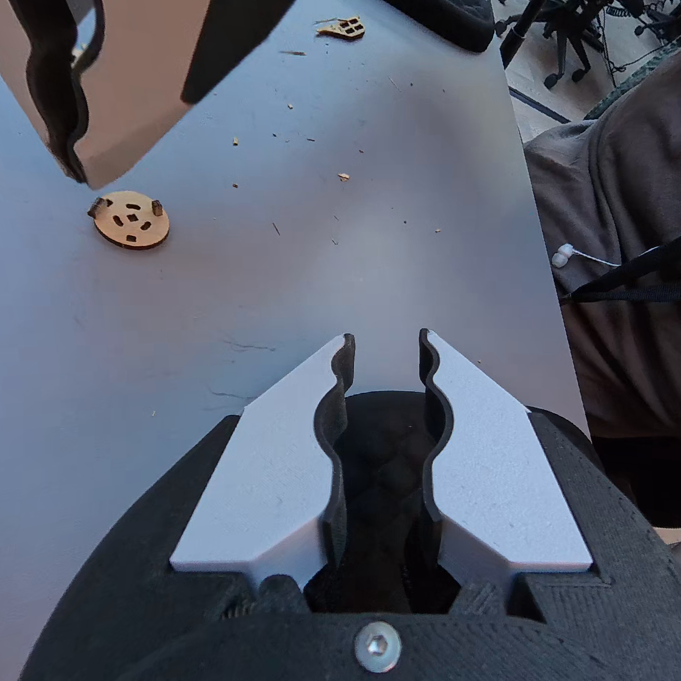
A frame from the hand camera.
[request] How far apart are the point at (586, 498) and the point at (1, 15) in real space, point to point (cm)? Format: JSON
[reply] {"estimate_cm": 16.8}
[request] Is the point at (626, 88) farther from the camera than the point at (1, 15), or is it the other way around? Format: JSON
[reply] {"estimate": "point at (626, 88)"}
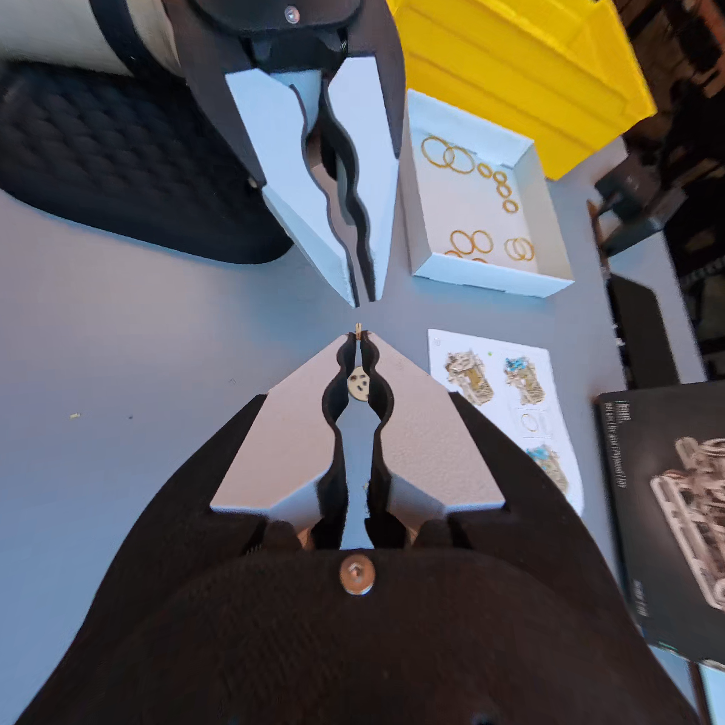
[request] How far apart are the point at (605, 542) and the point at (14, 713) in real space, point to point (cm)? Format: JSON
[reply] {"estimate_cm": 38.3}
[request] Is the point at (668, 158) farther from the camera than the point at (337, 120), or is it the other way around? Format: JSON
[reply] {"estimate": "point at (668, 158)"}
